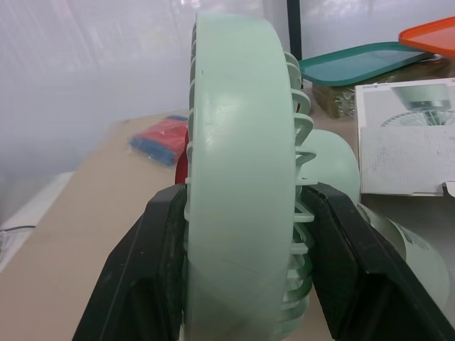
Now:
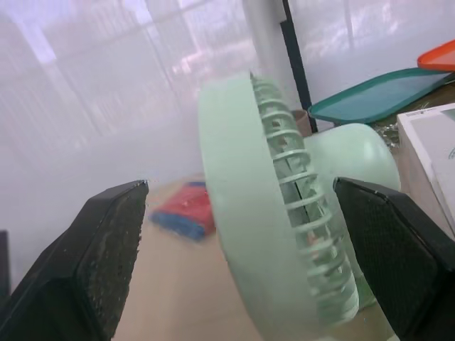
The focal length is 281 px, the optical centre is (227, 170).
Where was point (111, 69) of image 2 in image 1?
out of view
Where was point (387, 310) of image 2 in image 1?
on the gripper
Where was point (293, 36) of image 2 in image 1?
out of view
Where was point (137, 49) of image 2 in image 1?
out of view
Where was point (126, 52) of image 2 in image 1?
out of view
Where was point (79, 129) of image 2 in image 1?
[72, 47]
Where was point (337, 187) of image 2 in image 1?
on the gripper
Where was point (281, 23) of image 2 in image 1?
out of view
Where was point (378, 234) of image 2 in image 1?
on the gripper
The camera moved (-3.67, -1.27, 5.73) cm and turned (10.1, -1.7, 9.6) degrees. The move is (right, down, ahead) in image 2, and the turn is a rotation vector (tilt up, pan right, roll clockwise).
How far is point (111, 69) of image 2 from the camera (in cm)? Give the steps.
In image 1: out of view, so can't triangulate
Estimated depth ~ 65.3 cm
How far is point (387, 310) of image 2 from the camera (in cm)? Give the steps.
In image 1: it moves with the camera, so can't triangulate
Estimated depth ~ 7.2 cm
